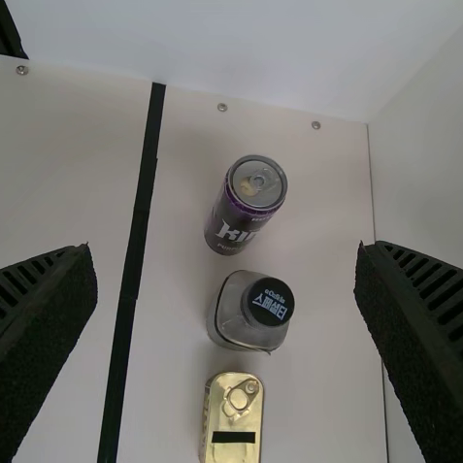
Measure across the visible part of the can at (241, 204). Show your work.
True span ≈ 5.3 cm
Edge pixels: (218, 195), (270, 217)
Apparent span = √((270 - 218)² + (217 - 195)²) = 56 px
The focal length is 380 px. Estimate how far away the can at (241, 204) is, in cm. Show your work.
Distance from the camera = focal length · true span / apparent span = 380 · 5.3 / 56 = 36.0 cm
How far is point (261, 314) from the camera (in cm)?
28.8
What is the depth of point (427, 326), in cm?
7.4
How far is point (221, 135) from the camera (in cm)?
51.9
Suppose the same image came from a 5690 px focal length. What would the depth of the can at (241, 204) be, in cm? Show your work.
Distance from the camera = focal length · true span / apparent span = 5690 · 5.3 / 56 = 538.5 cm
